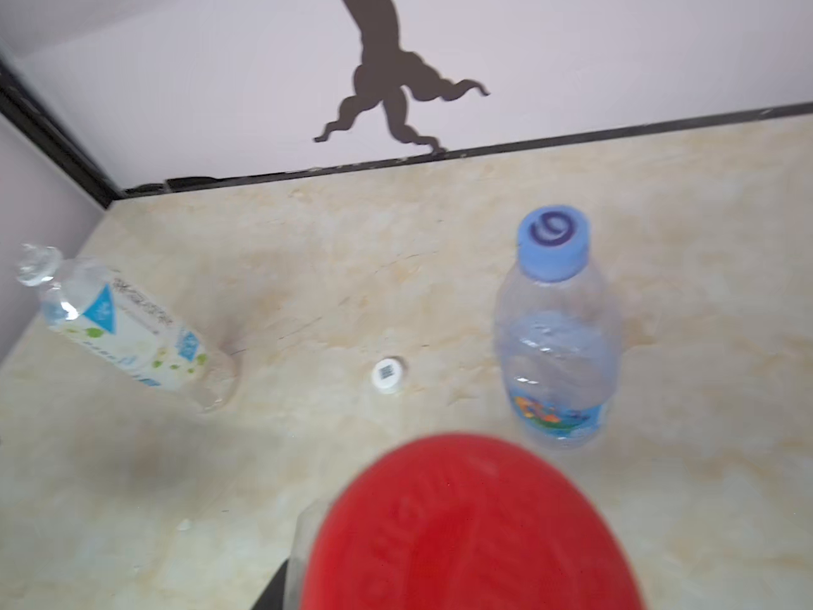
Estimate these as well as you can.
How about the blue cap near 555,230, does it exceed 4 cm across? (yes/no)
No
